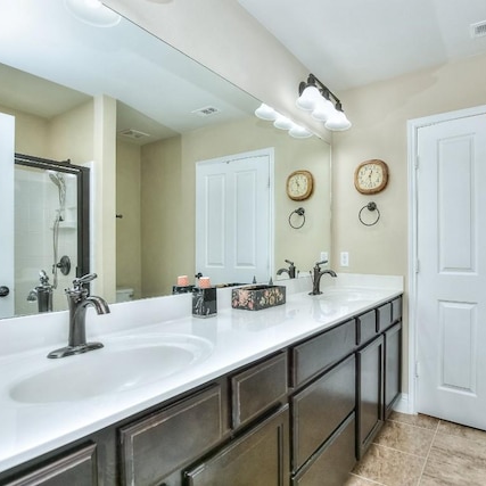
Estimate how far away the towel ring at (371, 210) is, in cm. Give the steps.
Endpoints: (369, 201), (369, 226)
Actual size ≈ 18.7 cm
Size in pixels = 226 - 201 = 25 px
Focal length ≈ 340 px
Distance from the camera = focal length * actual size / size in pixels = 340 * 18.7 / 25 = 254.3 cm
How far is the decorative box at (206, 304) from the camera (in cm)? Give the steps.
Endpoints: (205, 287), (205, 317)
Actual size ≈ 13.0 cm
Size in pixels = 317 - 287 = 30 px
Distance from the camera = focal length * actual size / size in pixels = 340 * 13.0 / 30 = 147.3 cm
